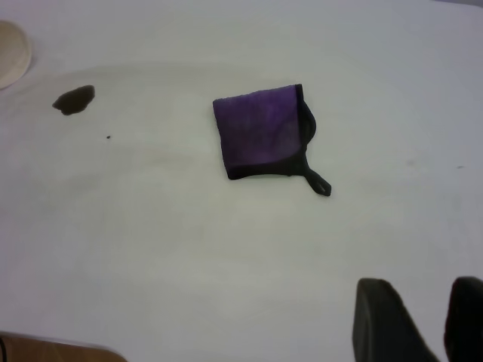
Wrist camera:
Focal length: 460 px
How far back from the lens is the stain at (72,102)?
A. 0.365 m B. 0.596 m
B
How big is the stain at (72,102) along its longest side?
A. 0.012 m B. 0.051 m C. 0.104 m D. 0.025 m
B
